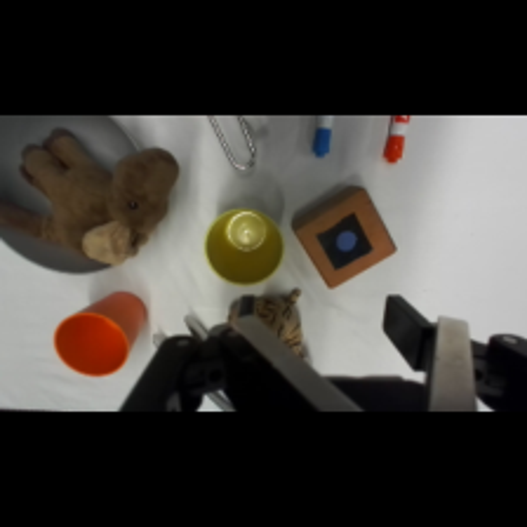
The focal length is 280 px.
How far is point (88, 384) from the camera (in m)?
0.427
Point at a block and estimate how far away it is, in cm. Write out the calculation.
Pixel: (344, 236)
Opposite edges: (311, 256), (378, 216)
Size in pixels = sqrt((378 - 311)^2 + (256 - 216)^2) = 78 px
Physical size: about 8.6 cm
Depth = focal length * physical size / size in pixels = 280 * 8.6 / 78 = 30.9 cm
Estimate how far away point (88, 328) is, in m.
0.363
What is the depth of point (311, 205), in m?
0.351
